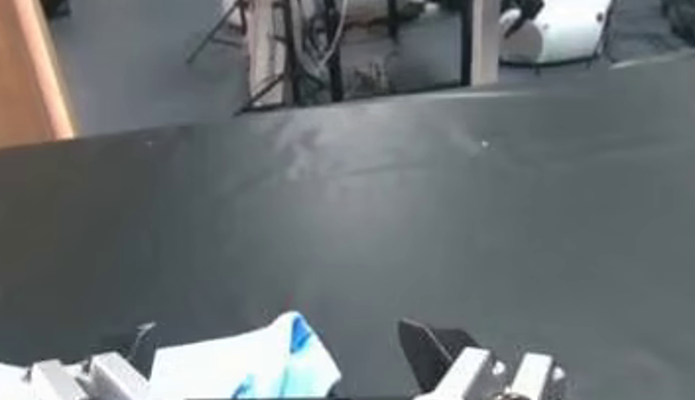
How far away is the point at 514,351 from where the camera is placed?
0.331m

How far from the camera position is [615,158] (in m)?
0.485

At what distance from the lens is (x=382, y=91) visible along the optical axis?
269.7 centimetres

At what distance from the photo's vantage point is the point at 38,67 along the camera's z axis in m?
1.605

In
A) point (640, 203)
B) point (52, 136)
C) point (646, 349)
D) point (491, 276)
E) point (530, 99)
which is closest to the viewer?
point (646, 349)

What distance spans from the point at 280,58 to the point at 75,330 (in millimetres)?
2272

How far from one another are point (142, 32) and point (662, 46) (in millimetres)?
2832

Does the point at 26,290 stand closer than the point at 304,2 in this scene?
Yes

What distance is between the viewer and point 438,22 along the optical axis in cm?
353.5

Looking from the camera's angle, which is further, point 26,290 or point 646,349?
point 26,290

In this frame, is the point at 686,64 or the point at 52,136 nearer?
the point at 686,64

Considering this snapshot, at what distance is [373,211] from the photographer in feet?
1.468

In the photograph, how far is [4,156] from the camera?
1.866ft

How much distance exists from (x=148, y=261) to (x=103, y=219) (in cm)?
7.3

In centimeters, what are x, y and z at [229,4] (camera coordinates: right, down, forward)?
(-69.8, -114.5, 371.5)

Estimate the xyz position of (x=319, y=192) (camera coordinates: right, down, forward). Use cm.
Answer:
(-2.2, -0.6, 47.2)

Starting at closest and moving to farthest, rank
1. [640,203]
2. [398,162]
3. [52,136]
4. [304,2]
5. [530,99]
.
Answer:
[640,203]
[398,162]
[530,99]
[52,136]
[304,2]

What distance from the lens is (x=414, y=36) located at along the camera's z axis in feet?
10.968

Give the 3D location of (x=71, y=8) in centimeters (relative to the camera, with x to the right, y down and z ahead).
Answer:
(-215.0, -149.3, 475.6)

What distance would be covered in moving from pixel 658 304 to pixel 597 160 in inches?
5.98

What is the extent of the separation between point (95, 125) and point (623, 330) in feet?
9.133

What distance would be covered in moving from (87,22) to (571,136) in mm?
4424

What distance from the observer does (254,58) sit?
281.7 cm
